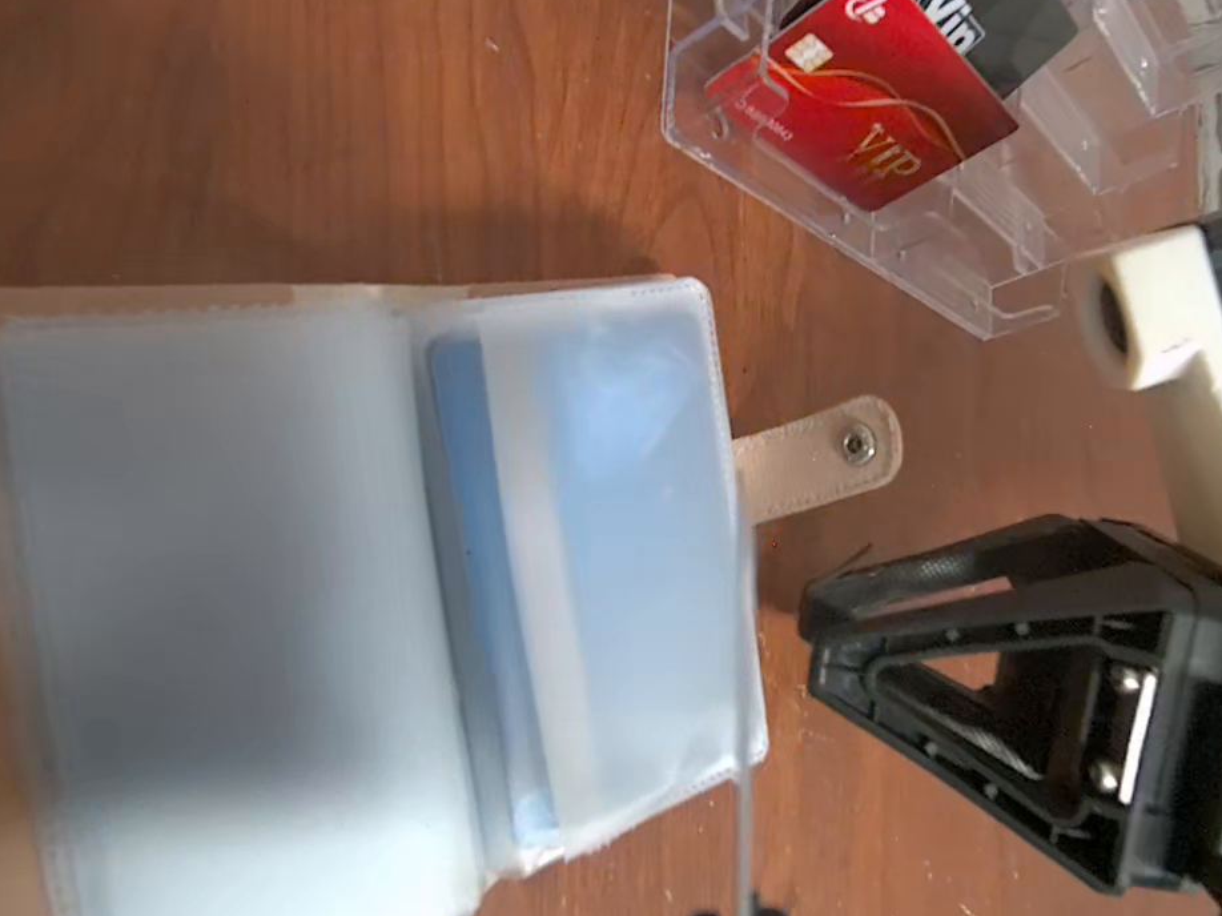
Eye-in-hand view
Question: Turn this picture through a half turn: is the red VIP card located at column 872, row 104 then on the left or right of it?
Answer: left

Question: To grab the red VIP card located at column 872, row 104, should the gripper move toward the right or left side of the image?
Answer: right

